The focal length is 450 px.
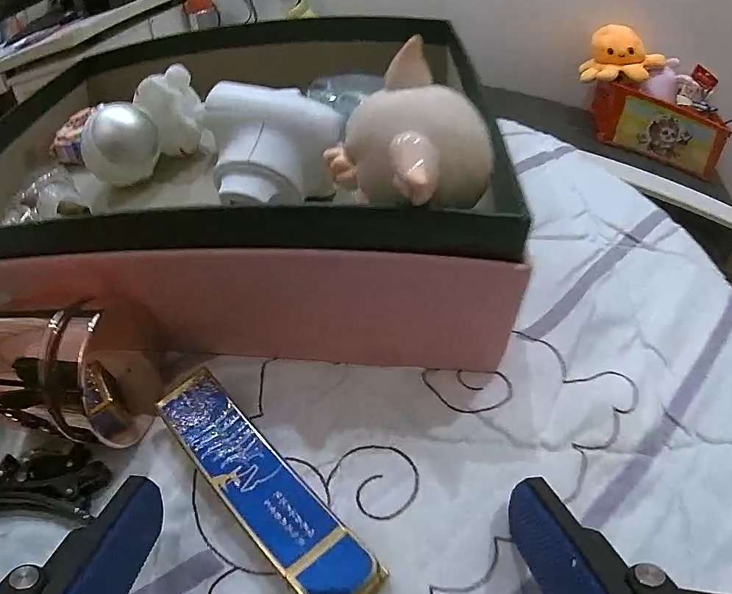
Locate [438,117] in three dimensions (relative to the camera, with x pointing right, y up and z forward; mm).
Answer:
(18, 44, 104)

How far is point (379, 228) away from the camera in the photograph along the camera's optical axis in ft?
0.352

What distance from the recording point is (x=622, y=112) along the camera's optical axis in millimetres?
862

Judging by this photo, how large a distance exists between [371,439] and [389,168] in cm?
7.5

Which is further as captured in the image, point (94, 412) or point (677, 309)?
point (677, 309)

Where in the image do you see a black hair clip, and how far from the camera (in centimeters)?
(10, 487), 10.4 centimeters

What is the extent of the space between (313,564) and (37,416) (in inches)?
3.54

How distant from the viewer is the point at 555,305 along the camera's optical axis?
0.526 feet

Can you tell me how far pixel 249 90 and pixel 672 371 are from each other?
0.193m

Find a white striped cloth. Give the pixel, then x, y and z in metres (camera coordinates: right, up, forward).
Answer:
[598,443], at (0.073, -0.043, 0.123)

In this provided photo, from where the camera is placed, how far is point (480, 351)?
0.134m

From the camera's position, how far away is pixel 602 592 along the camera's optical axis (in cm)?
5.8

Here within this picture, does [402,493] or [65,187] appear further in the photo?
[65,187]

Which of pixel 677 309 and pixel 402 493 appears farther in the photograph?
pixel 677 309

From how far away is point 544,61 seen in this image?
40.40 inches

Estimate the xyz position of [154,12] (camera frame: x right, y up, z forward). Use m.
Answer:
(-0.529, 0.779, 0.932)

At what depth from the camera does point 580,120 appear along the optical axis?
3.307ft

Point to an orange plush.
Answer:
(622, 47)

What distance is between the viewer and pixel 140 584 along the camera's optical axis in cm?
9.5

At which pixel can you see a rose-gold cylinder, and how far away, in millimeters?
(70, 370), 98 millimeters

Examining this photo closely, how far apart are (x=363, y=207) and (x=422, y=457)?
0.070 metres
